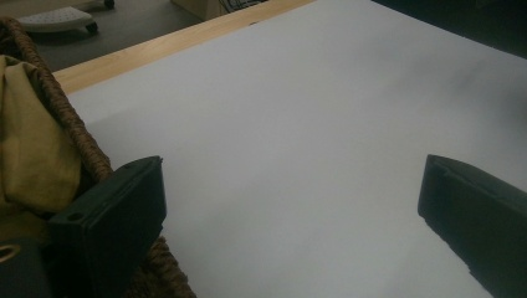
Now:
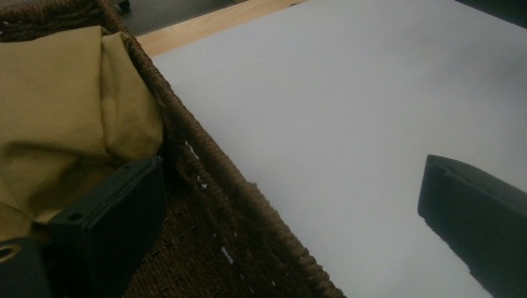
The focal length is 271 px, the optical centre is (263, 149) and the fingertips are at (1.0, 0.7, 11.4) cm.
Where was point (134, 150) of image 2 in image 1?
[45, 196]
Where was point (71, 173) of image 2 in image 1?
out of view
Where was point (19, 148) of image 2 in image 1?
out of view
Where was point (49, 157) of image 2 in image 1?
out of view
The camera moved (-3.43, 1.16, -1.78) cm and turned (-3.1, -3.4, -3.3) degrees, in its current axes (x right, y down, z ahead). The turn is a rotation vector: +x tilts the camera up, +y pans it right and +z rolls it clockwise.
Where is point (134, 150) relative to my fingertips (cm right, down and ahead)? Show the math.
Same point in image 1: (45, 196)
Lens distortion: small
Without the rotation = (45, 196) rotated by (3.1, 3.4, 3.3) degrees = (70, 168)
Shift in x = 70 - 134 = -64 px
Pixels from centre = 70 - 263 = -193 px
Depth = (focal length * move right - pixels from centre * move ahead) / shift = (271 * (-3.43) - (-193) * (-1.78)) / (-64) = (-929.53 - 343.54) / (-64) = -1273.07 / (-64) = 19.9 cm
Right of the camera = (x - centre x) * depth / focal length = (134 - 263) * 19.9 / 271 = -9.5 cm
Down from the camera = (y - centre y) * depth / focal length = (150 - 149) * 19.9 / 271 = 0.1 cm
Offset = (right, down, depth) - fingertips = (-9.5, 0.1, 19.9) - (1.0, 0.7, 11.4) = (-10.5, -0.6, 8.5) cm
Between the fingers? no
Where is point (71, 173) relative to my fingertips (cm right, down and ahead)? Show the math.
Same point in image 1: out of view, so can't triangulate
Depth by eye ~ 18.6 cm
Right of the camera ~ -13.4 cm
Down from the camera ~ 1.7 cm
Offset = (right, down, depth) - fingertips = (-13.4, 1.7, 18.6) - (1.0, 0.7, 11.4) = (-14.4, 1.0, 7.2) cm
Between the fingers? no
